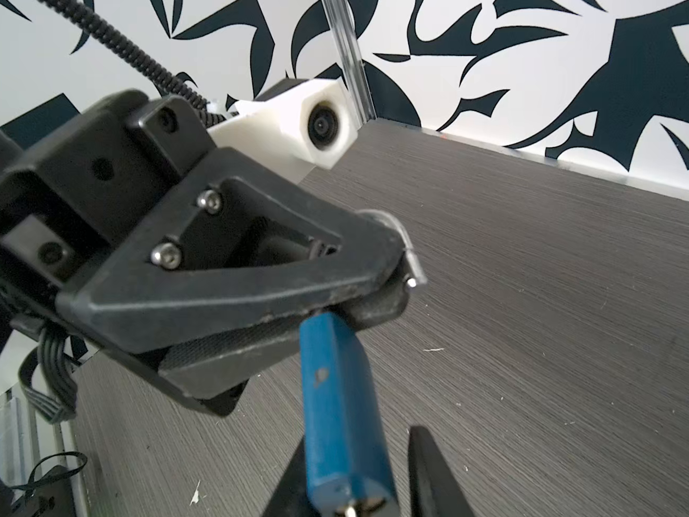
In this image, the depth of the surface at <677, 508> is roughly 25.8 cm.
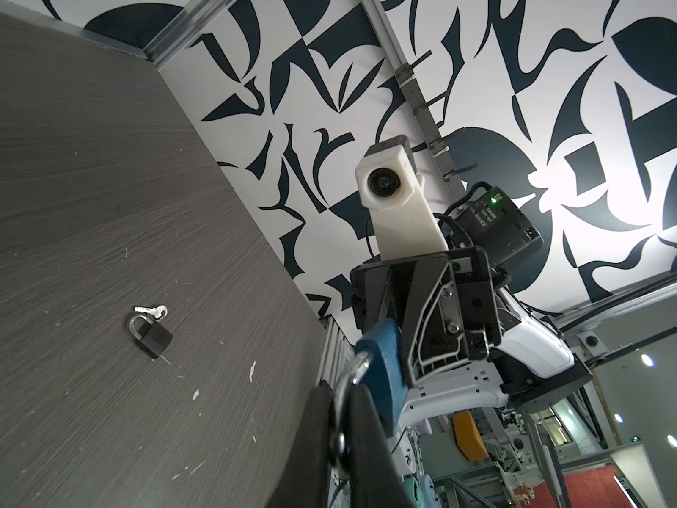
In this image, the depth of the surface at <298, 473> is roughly 6.3 cm.
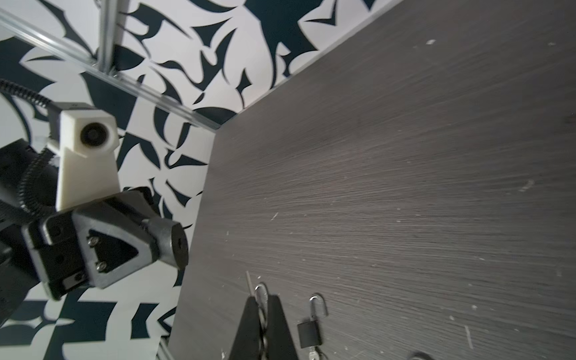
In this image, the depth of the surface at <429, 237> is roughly 26.5 cm.
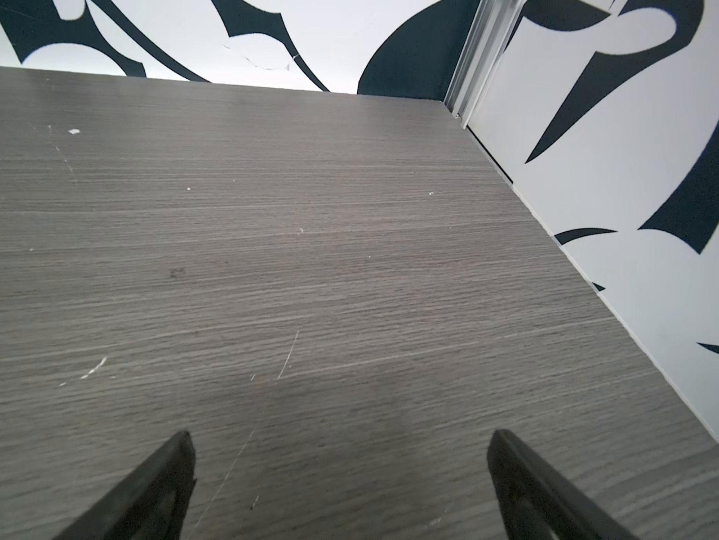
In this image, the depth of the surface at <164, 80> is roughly 32.2 cm.
